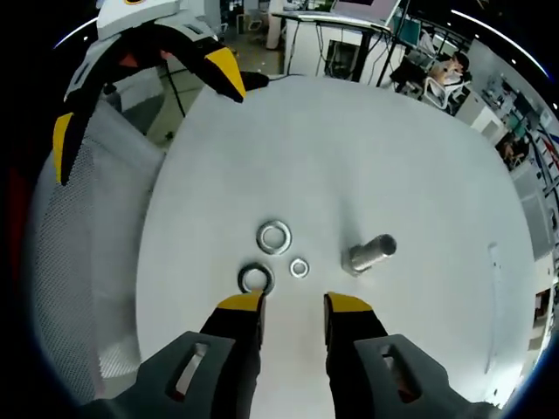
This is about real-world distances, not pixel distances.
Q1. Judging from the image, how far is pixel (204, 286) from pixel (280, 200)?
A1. 12.4 cm

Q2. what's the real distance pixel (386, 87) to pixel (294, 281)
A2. 216.6 cm

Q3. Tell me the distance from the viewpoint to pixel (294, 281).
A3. 17.0 cm

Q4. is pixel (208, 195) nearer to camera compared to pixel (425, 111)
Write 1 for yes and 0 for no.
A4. 1

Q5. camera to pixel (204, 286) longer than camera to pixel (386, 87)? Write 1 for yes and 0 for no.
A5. 0

